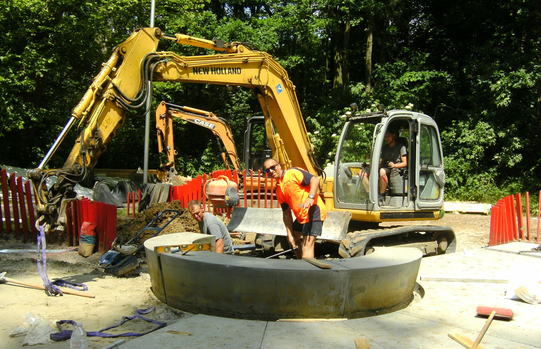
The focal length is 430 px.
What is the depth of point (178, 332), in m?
3.684
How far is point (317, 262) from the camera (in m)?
4.344
